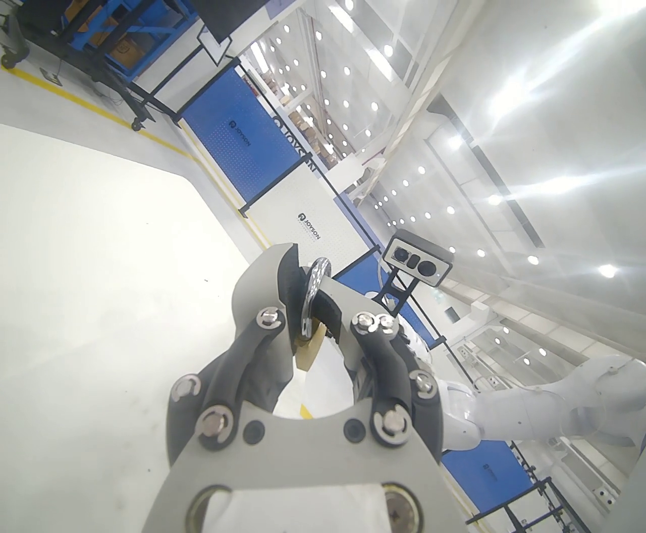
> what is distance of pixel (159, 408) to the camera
0.24 meters.
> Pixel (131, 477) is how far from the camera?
0.18 meters.
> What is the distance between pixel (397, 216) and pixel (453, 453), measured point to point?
5.71 meters.
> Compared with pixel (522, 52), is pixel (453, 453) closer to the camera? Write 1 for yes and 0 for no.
0
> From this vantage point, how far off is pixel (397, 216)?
7.17 meters.
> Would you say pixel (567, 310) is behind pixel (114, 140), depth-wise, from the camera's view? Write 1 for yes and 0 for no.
1
